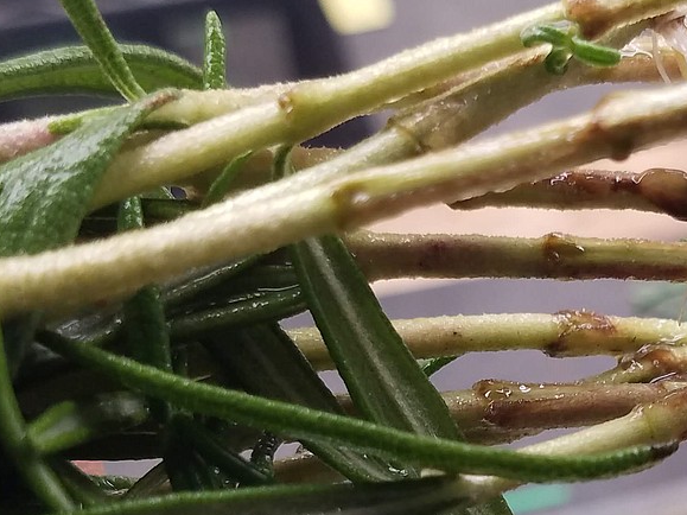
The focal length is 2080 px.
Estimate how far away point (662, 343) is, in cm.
15.3
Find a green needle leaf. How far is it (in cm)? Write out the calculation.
Position in the image: (344, 428)
Opposite edges: (44, 334), (644, 462)
Span in the image = sqrt((644 - 44)^2 + (462 - 334)^2) = 614 px
Physical span: about 3.8 cm
Distance = focal length * physical span / span in the image = 2080 * 3.8 / 614 = 12.9 cm
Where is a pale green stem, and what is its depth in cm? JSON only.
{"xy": [460, 56], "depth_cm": 13.5}
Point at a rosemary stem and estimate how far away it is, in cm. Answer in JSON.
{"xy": [528, 336], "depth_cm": 15.1}
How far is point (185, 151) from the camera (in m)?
0.135
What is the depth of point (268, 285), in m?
0.145
